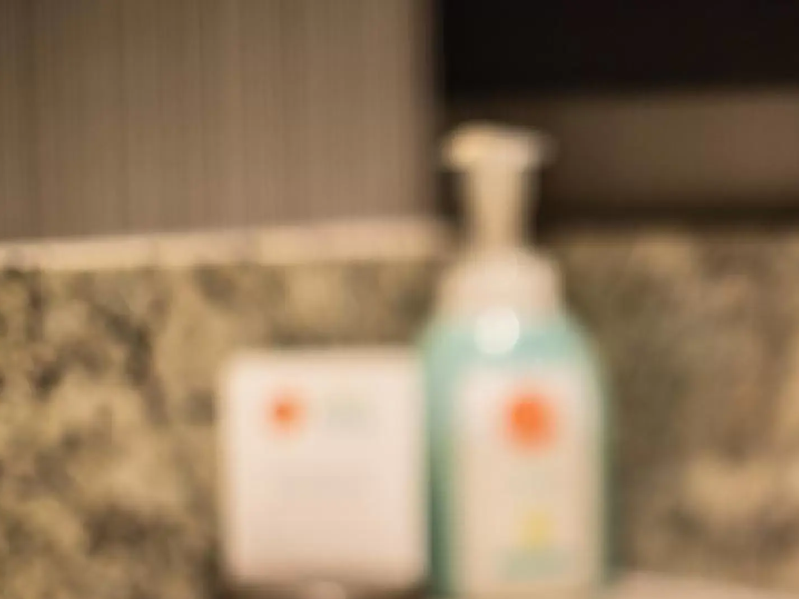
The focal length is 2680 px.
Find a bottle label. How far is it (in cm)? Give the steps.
Position in the image: (526, 481)
Endpoints: (524, 585), (529, 366)
Apparent size = sqrt((529 - 524)^2 + (585 - 366)^2) = 219 px
True size ≈ 8.1 cm
Distance = focal length * true size / apparent size = 2680 * 8.1 / 219 = 99.1 cm
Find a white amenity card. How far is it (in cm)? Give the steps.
Position in the image: (324, 468)
Endpoints: (317, 349), (329, 579)
Apparent size = sqrt((329 - 317)^2 + (579 - 349)^2) = 230 px
True size ≈ 8.4 cm
Distance = focal length * true size / apparent size = 2680 * 8.4 / 230 = 97.9 cm
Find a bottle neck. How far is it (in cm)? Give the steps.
Position in the image: (501, 284)
Endpoints: (442, 286), (557, 282)
Apparent size = sqrt((557 - 442)^2 + (286 - 282)^2) = 115 px
True size ≈ 4.3 cm
Distance = focal length * true size / apparent size = 2680 * 4.3 / 115 = 100.2 cm
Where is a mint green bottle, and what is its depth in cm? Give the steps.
Position in the image: (509, 397)
Endpoints: (492, 127), (522, 587)
Apparent size = sqrt((522 - 492)^2 + (587 - 127)^2) = 461 px
True size ≈ 17.1 cm
Distance = focal length * true size / apparent size = 2680 * 17.1 / 461 = 99.4 cm
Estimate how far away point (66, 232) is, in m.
0.95
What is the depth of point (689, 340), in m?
1.02
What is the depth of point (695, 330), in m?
1.02
